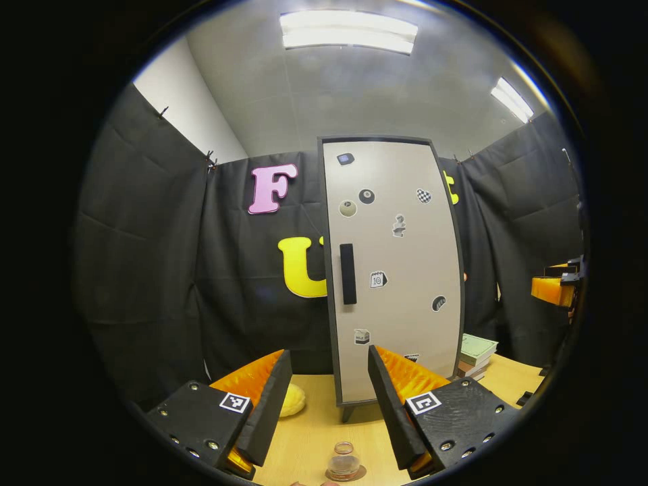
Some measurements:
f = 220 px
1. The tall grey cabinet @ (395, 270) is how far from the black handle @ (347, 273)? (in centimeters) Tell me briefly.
About 13.9 centimetres apart.
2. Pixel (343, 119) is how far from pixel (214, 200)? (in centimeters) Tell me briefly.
About 220.8 centimetres apart.
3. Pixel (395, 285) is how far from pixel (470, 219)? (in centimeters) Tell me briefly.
About 84.9 centimetres apart.
